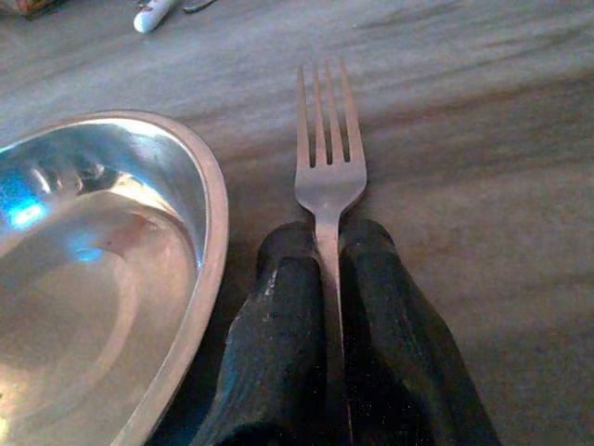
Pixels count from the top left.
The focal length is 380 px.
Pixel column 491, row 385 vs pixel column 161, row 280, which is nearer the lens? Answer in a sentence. Weighing pixel column 491, row 385 against pixel column 161, row 280 for camera distance, the nearer is pixel column 491, row 385.
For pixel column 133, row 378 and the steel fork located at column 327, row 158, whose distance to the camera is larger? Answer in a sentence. Between pixel column 133, row 378 and the steel fork located at column 327, row 158, the one lying at greater depth is the steel fork located at column 327, row 158.
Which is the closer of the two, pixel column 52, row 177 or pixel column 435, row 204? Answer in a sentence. Of pixel column 52, row 177 and pixel column 435, row 204, the camera is closer to pixel column 435, row 204.
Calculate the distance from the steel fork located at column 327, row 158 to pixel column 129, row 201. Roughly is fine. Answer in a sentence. The Euclidean distance from the steel fork located at column 327, row 158 to pixel column 129, row 201 measures 8 cm.
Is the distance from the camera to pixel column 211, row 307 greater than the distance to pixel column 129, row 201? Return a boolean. false
